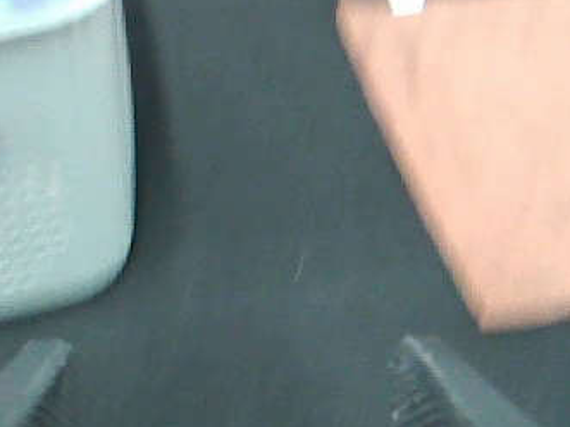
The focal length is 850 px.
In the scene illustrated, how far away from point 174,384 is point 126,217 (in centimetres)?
9.8

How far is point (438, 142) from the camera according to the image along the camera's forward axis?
60.0cm

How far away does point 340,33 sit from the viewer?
0.690m

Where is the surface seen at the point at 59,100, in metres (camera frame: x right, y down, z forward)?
(-0.101, -0.051, 0.374)

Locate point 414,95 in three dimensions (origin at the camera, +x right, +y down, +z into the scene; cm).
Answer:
(9.5, -8.8, 63.5)

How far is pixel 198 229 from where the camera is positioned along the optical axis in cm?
53.1

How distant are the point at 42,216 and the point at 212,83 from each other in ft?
0.813

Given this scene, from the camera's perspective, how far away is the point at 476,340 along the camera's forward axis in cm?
48.2

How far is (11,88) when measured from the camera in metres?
0.357

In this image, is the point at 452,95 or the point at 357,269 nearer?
the point at 357,269

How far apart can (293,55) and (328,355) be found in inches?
11.13

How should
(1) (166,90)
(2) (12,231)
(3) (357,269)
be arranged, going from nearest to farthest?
(2) (12,231)
(3) (357,269)
(1) (166,90)

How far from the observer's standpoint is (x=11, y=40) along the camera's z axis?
1.112 ft

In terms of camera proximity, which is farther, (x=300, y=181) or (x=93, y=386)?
(x=300, y=181)

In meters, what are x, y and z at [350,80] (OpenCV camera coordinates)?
(0.050, -0.101, 0.646)

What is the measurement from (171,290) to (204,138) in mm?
137

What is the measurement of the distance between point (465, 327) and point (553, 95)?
9.27 inches

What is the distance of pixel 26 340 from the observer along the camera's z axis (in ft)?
1.533

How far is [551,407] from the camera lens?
1.490 feet

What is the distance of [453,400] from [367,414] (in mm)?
356

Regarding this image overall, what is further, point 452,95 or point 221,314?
point 452,95

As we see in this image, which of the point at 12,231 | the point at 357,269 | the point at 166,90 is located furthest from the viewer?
the point at 166,90

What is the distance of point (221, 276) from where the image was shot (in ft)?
1.657
